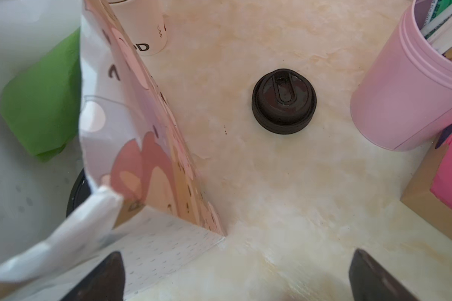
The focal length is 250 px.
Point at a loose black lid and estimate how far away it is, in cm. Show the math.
Position in the image: (283, 100)
Edge pixels: (269, 130), (297, 73)
Size in the image = √((297 - 269)² + (130 - 73)²) = 64 px
Real size ≈ 8.7 cm
Depth = focal length · real size / size in the image = 250 · 8.7 / 64 = 34.0 cm
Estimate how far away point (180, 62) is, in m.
0.414
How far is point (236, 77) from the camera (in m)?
0.396
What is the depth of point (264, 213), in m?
0.312
